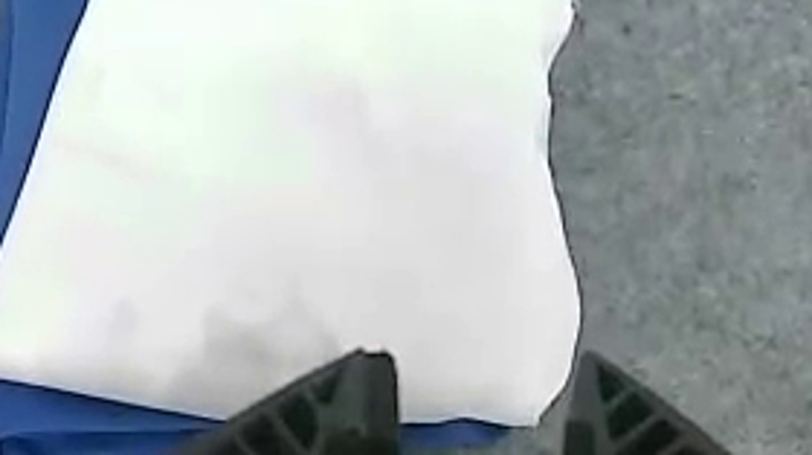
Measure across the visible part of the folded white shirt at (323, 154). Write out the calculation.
Actual size ≈ 12.0 cm
Endpoints: (46, 116), (555, 186)
Size in the image = √((555 - 46)² + (186 - 116)²) = 514 px
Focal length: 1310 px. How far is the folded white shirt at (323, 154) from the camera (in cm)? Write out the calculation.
Distance from the camera = focal length · actual size / size in the image = 1310 · 12.0 / 514 = 30.6 cm
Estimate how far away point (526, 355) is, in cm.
30.2
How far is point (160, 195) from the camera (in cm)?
29.7
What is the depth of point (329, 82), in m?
0.313
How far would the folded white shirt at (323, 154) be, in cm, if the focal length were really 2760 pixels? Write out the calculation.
Distance from the camera = focal length · actual size / size in the image = 2760 · 12.0 / 514 = 64.4 cm
